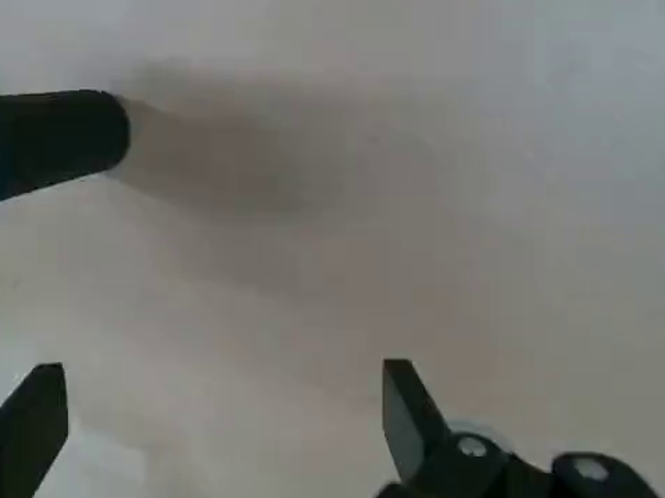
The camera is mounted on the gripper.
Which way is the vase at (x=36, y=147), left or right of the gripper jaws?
left

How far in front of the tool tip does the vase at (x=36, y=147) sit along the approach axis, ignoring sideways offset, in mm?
308 mm

